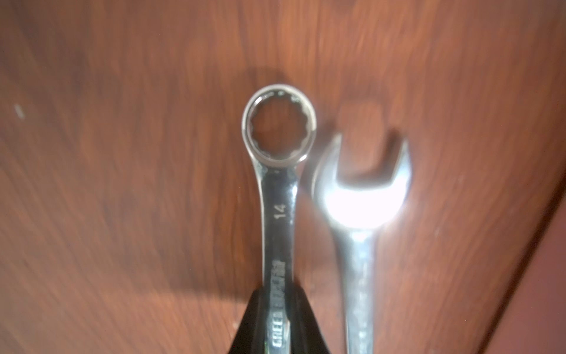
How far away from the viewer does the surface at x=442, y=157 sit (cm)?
About 7.1 centimeters.
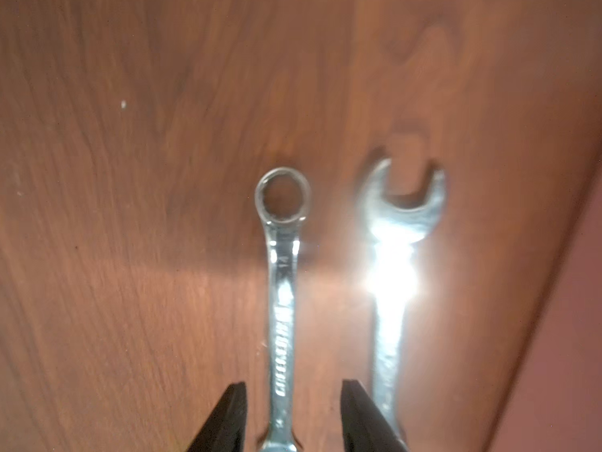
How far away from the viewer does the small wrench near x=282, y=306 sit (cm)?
About 13.0 centimeters.
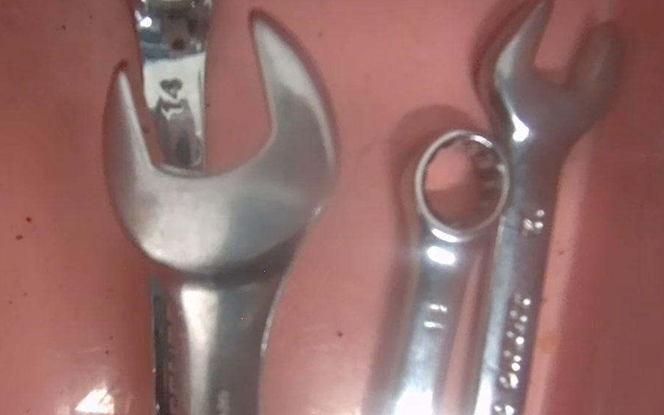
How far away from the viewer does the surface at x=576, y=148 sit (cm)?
About 12.2 centimeters.
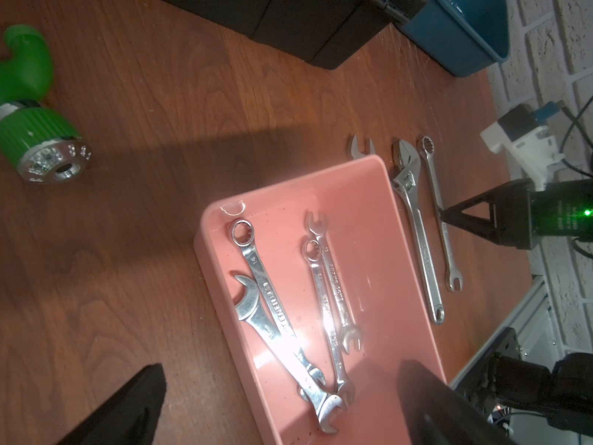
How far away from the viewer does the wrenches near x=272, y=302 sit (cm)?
About 22.9 centimeters.
